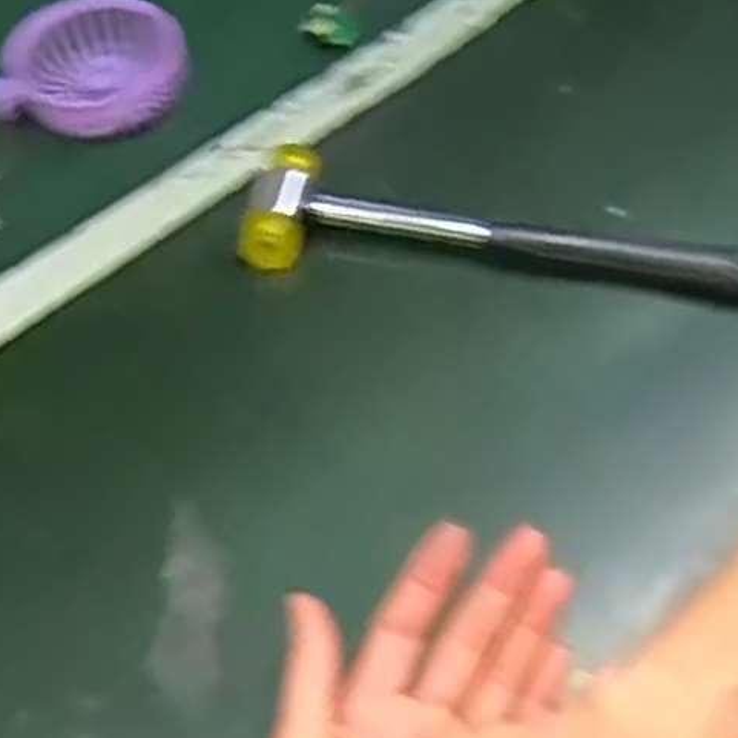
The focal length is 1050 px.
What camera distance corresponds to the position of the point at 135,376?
459mm

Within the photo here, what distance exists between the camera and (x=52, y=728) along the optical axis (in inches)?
15.52

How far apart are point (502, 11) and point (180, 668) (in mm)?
412

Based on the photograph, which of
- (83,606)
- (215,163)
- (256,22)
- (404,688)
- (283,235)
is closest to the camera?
(404,688)

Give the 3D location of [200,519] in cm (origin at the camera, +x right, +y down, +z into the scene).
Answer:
(-6.8, 6.1, 43.4)

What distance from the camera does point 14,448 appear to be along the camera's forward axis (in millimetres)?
445

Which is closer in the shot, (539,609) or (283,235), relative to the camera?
(539,609)

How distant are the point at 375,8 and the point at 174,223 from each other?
0.228 metres

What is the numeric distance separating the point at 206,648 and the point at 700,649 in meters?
0.183

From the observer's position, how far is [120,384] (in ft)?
1.500

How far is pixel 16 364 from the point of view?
455 mm

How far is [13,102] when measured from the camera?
1.879ft

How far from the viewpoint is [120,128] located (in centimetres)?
57.7

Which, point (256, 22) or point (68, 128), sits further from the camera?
point (256, 22)

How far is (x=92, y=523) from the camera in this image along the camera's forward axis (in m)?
0.431

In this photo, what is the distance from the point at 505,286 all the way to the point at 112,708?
0.826 ft

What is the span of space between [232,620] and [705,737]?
0.582 feet

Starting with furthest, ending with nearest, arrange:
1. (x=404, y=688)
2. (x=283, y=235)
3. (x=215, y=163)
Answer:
(x=215, y=163) → (x=283, y=235) → (x=404, y=688)

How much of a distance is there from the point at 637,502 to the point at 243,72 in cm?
38.5

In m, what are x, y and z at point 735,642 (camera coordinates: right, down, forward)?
(0.133, 0.099, 0.375)

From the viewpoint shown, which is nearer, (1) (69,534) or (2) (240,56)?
(1) (69,534)

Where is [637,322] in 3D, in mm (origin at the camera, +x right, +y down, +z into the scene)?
(129, -22, 497)

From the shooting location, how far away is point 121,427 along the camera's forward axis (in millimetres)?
450
